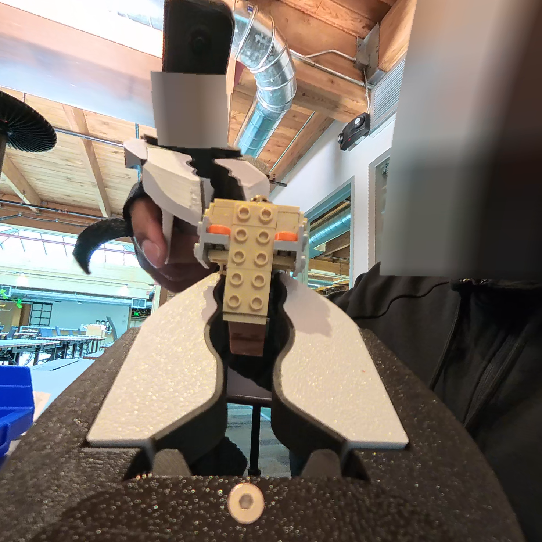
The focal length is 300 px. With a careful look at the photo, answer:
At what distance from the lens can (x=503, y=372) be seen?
21.9 centimetres

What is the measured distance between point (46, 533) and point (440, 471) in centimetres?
6.9

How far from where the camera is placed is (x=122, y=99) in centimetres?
220.1

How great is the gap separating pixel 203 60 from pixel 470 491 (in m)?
0.259

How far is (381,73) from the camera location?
2.459 metres

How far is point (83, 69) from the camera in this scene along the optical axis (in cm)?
208.7

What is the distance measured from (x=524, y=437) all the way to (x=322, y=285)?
4745 millimetres

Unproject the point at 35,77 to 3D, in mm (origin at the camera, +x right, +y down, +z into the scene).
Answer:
(-1621, -1289, 2056)

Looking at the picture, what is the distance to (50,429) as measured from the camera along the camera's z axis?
0.187ft

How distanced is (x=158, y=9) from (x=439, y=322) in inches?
81.71

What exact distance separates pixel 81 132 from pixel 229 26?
4.214 metres

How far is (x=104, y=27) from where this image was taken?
6.462ft

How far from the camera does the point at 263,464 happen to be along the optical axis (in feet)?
6.058

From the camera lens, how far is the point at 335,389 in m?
0.072

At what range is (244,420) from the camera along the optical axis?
101.45 inches

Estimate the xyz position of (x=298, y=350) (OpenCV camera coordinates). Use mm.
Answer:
(7, 24, 83)

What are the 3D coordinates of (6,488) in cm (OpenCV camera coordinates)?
(-4.9, 4.0, 4.6)

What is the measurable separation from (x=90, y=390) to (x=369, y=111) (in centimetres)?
288.1
